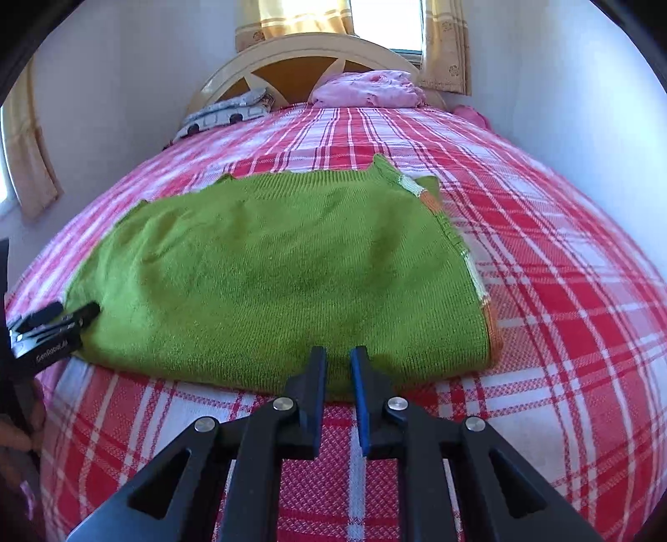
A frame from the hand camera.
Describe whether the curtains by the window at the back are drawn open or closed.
Open, pulled aside

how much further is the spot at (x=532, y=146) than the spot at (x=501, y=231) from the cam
37.5 inches

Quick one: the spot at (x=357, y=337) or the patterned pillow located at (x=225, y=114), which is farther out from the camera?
the patterned pillow located at (x=225, y=114)

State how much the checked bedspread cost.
I can't tell the bedspread's price from the photo.

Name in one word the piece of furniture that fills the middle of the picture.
Bed

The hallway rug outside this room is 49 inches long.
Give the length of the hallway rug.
The hallway rug is 49 inches long.

